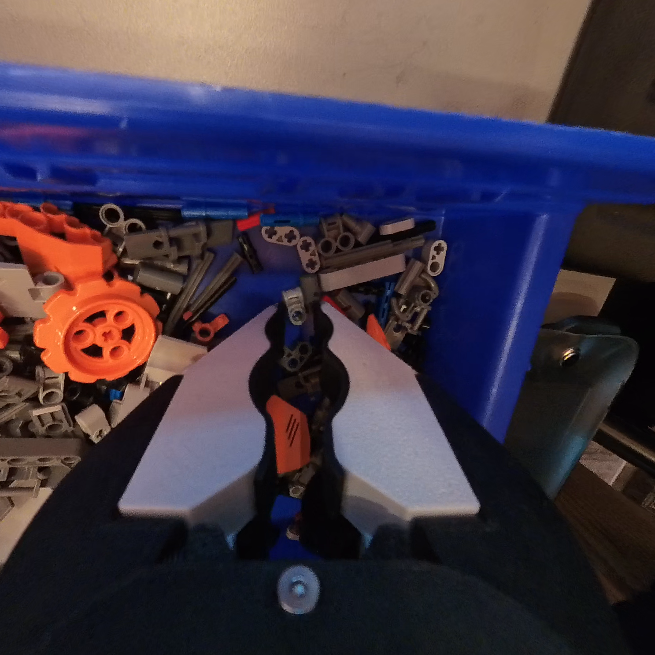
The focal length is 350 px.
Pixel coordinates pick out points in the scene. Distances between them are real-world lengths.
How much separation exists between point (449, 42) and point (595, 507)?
482 mm

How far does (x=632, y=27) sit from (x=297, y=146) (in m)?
0.174

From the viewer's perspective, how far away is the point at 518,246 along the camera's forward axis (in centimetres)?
12.9

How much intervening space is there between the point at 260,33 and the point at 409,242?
0.093 metres

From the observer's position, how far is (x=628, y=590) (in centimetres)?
32.0

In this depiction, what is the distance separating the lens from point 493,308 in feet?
0.460

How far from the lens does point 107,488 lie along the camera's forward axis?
0.204ft

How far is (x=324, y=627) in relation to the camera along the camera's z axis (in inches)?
1.73

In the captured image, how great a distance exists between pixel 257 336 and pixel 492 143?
7.6 centimetres

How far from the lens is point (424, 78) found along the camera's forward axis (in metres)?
0.146

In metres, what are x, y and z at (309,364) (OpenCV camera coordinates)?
(-0.009, 0.018, 0.167)

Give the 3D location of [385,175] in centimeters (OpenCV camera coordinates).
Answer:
(1.1, -2.9, 7.1)

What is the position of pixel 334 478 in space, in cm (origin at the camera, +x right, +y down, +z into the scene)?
(0.1, 3.0, 7.0)

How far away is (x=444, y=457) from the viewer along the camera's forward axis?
73 mm

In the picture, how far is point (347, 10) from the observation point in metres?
0.131

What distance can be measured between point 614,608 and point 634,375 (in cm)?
16.5

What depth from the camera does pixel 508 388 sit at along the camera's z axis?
14.4 centimetres

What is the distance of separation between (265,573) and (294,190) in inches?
3.05
